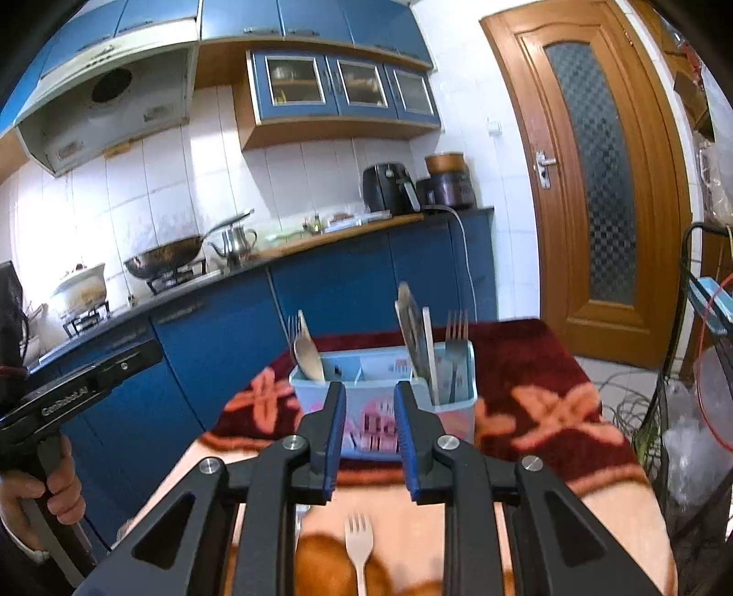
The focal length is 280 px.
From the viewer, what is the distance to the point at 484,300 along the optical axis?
4.894ft

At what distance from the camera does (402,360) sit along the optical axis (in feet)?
1.01

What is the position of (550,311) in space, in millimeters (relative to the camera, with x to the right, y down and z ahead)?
(952, -37, 1242)

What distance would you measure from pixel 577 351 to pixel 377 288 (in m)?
1.12

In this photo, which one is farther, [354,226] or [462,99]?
[462,99]

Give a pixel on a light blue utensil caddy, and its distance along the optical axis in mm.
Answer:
[385,413], 262 mm

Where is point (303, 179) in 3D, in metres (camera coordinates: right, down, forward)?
(-0.322, -0.699, 1.276)

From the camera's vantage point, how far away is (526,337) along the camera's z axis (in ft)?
1.48

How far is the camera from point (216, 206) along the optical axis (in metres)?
1.06

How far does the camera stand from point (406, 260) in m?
1.09

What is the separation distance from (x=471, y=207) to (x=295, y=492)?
5.160 feet

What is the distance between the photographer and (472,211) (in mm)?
1279

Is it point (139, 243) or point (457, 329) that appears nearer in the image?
point (457, 329)

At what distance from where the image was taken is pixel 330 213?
54.95 inches

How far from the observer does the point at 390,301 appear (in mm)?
1078

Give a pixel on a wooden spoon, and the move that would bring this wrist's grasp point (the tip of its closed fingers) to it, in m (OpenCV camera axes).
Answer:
(308, 353), offset (-0.069, 0.005, 0.189)

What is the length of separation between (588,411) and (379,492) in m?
0.27

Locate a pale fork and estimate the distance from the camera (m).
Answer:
(360,546), 0.187 m

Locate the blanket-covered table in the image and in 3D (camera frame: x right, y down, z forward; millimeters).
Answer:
(541, 381), at (244, 89, 334)

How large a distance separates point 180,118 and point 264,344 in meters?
1.09

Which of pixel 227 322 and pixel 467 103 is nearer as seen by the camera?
pixel 227 322
